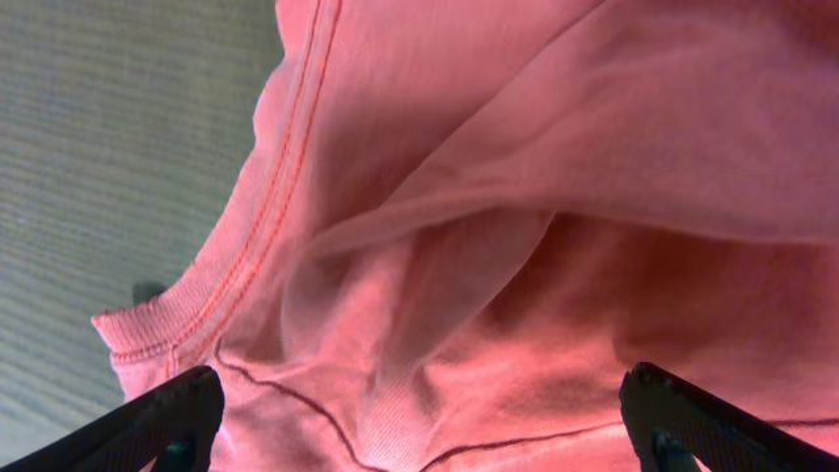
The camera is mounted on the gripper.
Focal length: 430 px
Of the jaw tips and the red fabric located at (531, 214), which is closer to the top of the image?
the red fabric located at (531, 214)
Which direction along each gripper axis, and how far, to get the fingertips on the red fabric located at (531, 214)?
2.8 centimetres to the right; 3.1 centimetres up; 2.5 centimetres forward
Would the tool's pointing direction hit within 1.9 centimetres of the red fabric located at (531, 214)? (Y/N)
N
